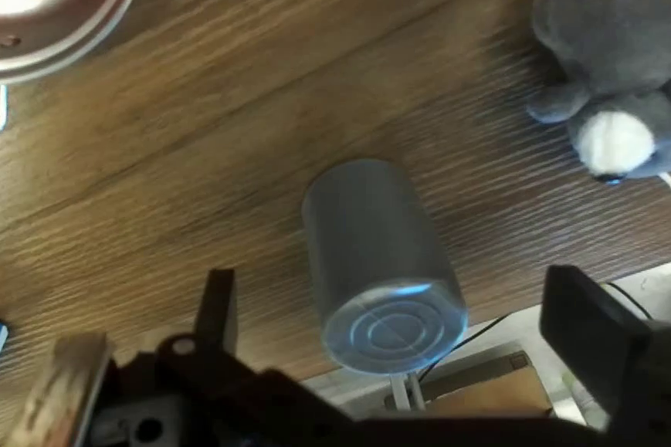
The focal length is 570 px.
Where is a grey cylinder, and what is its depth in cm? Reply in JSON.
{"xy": [388, 295], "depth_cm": 15.0}
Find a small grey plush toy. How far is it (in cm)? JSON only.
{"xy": [635, 36], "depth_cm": 15.2}
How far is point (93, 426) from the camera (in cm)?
9.7
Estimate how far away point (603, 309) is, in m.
0.132
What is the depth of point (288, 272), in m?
0.231
